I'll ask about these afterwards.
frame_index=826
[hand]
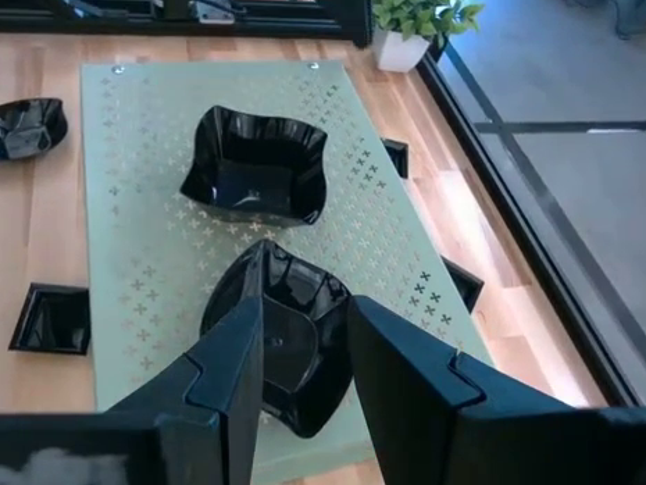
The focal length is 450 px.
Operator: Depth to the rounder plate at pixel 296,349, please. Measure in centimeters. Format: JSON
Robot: {"value_cm": 23.9}
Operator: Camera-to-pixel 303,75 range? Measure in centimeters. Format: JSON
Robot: {"value_cm": 40.4}
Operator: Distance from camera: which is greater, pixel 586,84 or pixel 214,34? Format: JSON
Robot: {"value": "pixel 586,84"}
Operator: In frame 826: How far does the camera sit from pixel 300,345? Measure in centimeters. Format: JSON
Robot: {"value_cm": 24.0}
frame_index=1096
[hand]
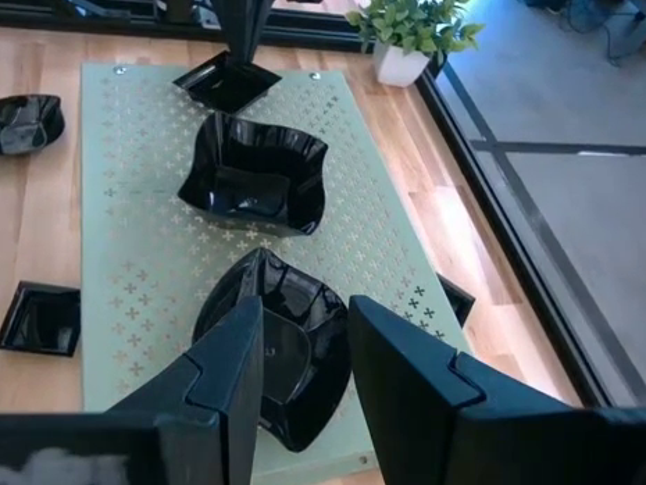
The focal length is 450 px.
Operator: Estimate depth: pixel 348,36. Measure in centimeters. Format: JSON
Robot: {"value_cm": 72.9}
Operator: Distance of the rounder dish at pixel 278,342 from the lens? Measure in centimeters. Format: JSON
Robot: {"value_cm": 24.0}
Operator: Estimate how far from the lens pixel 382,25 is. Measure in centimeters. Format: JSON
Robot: {"value_cm": 61.9}
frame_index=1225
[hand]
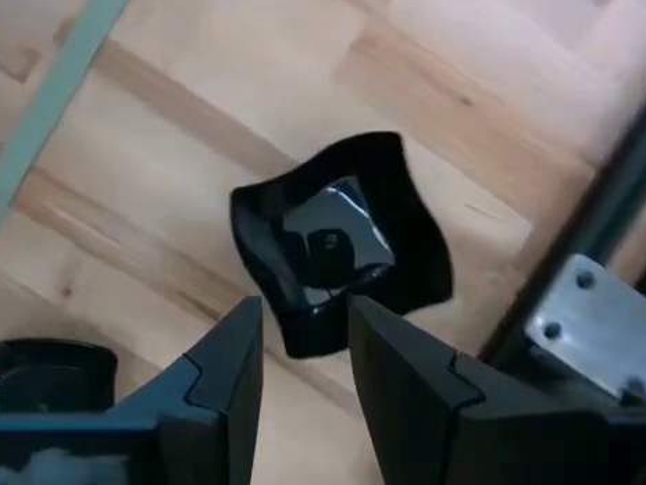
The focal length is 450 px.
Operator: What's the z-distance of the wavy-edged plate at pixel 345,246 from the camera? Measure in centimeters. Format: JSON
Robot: {"value_cm": 24.1}
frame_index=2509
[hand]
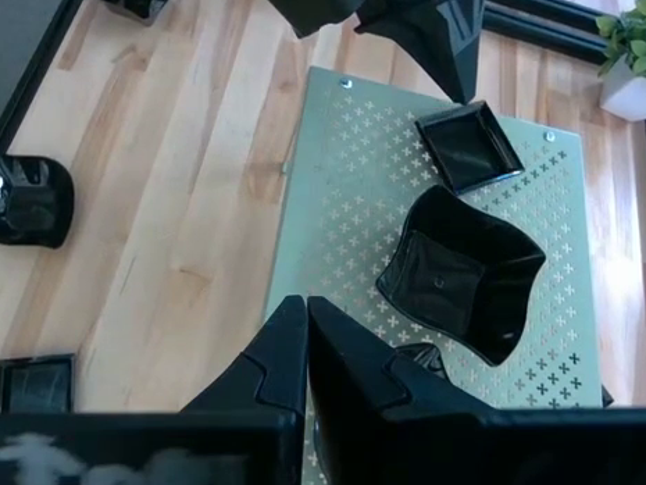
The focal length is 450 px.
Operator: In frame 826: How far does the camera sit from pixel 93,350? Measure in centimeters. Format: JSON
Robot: {"value_cm": 22.9}
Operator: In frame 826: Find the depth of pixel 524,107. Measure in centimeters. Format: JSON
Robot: {"value_cm": 232.0}
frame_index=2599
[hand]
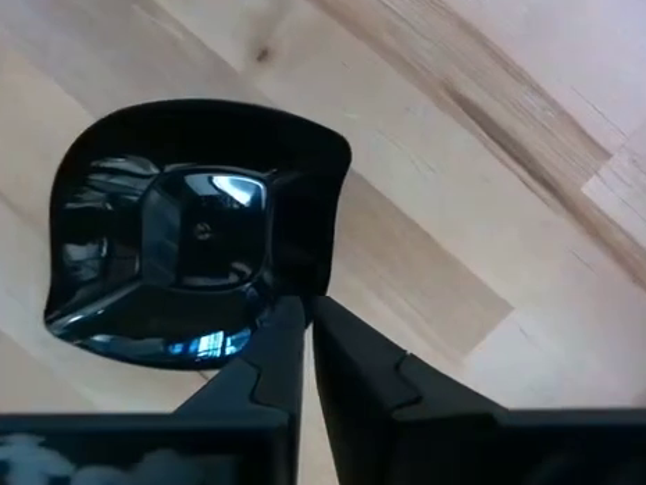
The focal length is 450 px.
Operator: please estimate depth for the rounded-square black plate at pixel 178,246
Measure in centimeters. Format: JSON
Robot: {"value_cm": 14.8}
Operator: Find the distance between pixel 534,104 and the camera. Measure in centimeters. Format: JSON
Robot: {"value_cm": 15.1}
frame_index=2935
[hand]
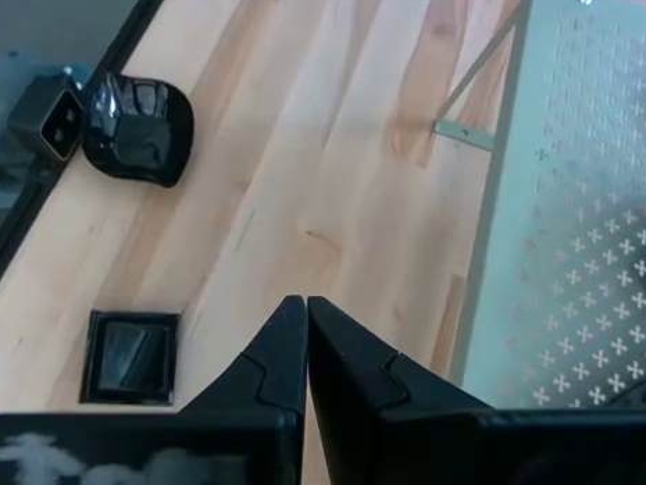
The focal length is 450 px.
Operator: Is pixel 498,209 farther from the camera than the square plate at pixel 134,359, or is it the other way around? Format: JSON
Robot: {"value": "square plate at pixel 134,359"}
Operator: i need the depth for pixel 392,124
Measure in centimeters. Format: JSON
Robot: {"value_cm": 40.4}
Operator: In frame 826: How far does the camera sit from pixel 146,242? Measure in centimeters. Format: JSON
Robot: {"value_cm": 27.3}
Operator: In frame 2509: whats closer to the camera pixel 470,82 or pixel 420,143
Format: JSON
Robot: {"value": "pixel 470,82"}
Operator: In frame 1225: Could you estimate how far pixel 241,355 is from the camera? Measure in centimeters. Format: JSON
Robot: {"value_cm": 7.2}
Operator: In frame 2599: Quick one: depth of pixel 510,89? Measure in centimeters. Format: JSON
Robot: {"value_cm": 15.0}
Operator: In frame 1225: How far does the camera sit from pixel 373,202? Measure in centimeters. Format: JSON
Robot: {"value_cm": 24.2}
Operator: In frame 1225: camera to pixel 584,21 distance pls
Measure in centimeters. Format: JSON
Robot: {"value_cm": 25.6}
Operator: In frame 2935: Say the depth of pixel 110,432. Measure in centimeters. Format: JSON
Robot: {"value_cm": 3.3}
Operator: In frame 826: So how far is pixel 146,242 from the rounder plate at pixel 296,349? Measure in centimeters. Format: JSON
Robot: {"value_cm": 11.6}
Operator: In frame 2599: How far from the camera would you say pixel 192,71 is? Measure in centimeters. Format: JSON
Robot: {"value_cm": 14.7}
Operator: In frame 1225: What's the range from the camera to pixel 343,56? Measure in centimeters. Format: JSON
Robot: {"value_cm": 23.6}
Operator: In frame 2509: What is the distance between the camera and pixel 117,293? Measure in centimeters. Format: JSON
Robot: {"value_cm": 39.7}
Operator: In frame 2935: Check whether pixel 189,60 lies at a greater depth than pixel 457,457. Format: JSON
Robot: {"value": true}
